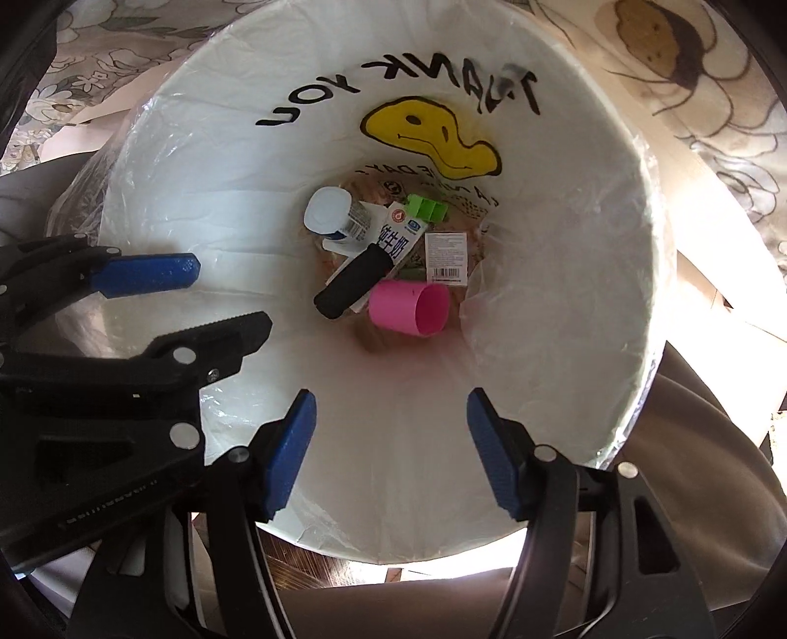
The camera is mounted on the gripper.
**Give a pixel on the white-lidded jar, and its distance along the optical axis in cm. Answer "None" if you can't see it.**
(x=326, y=209), 25.5 centimeters

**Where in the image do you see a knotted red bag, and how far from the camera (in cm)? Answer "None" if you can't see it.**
None

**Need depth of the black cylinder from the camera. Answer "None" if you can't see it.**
About 30.1 centimeters.

